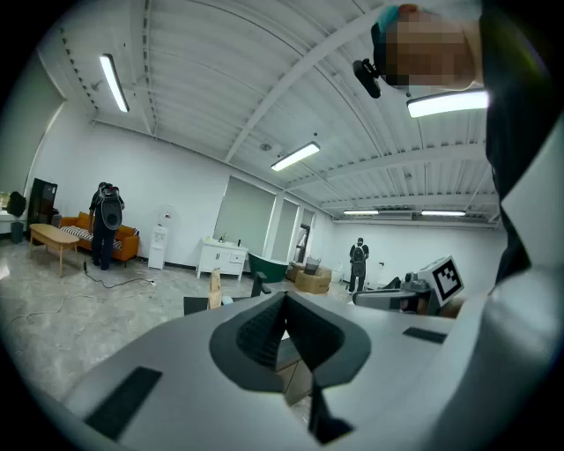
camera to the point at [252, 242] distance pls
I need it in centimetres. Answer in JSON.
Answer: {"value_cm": 363.3}
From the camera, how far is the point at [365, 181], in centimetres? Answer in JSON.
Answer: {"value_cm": 273.9}
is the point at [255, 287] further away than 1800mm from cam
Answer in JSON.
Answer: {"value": false}
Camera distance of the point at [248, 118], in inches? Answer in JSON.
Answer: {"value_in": 67.4}
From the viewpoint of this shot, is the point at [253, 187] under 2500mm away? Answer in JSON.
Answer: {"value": false}
